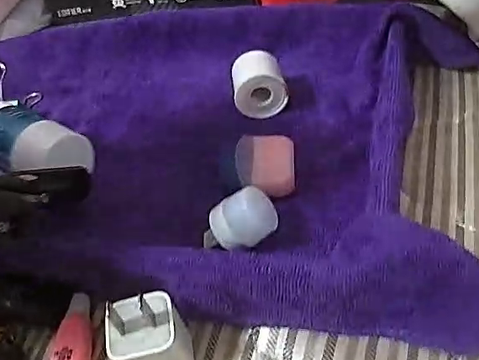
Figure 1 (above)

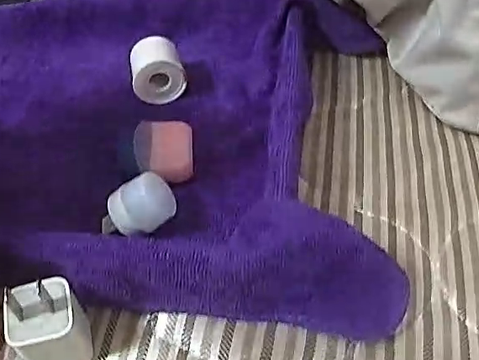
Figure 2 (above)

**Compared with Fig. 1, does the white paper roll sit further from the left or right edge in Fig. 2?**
right

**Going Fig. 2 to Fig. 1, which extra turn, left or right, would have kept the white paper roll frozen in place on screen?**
right

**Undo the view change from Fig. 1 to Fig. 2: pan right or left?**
left

